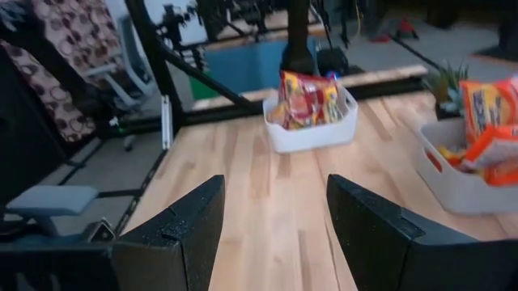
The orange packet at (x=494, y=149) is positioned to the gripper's right.
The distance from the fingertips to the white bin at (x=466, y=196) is 369 millimetres.
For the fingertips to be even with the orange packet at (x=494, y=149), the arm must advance 208 millimetres.
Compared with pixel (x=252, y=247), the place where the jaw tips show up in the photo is higher.
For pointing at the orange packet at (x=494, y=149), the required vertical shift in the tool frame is down.
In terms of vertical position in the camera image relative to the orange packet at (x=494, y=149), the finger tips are further down.
